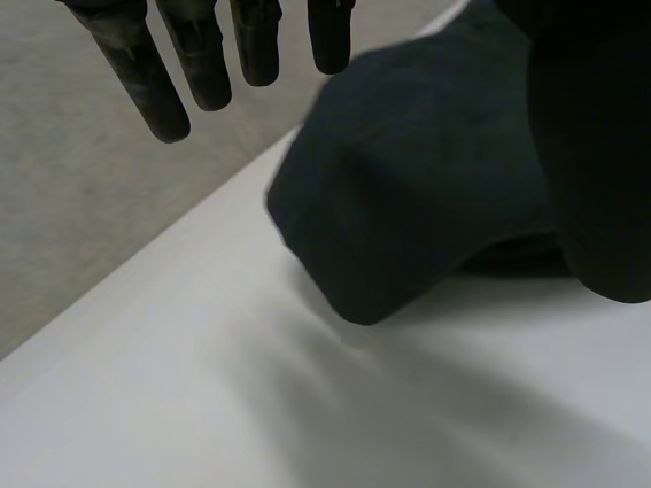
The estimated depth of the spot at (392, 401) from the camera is 0.251 meters.
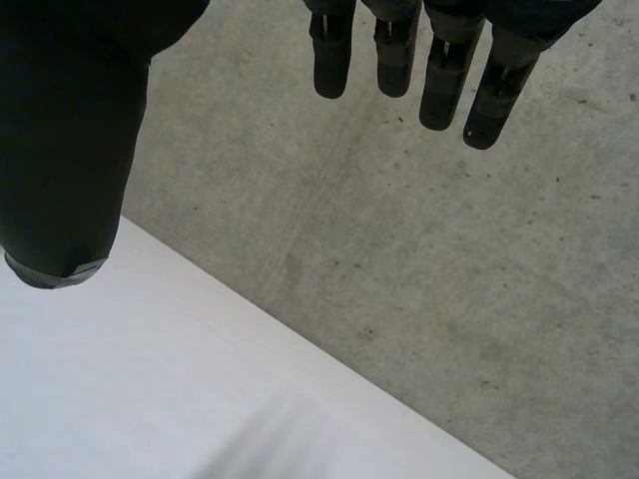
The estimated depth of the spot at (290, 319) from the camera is 0.740 meters.
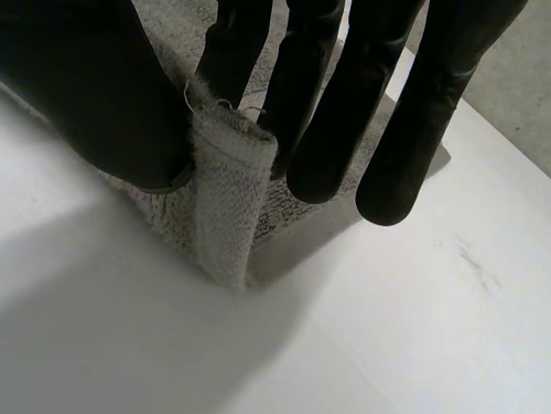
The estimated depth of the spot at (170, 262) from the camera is 0.166 meters.
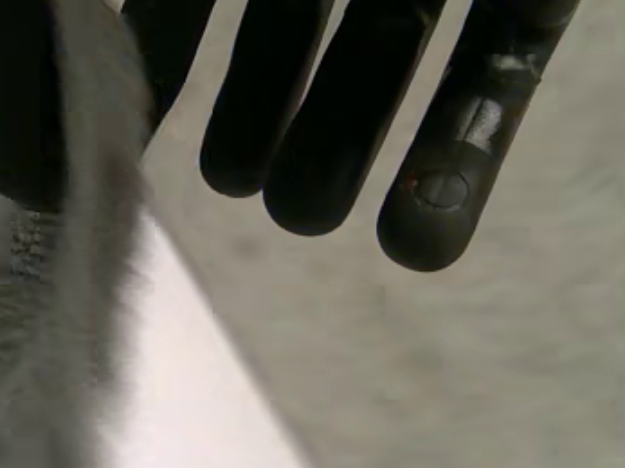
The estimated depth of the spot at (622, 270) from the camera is 0.646 meters.
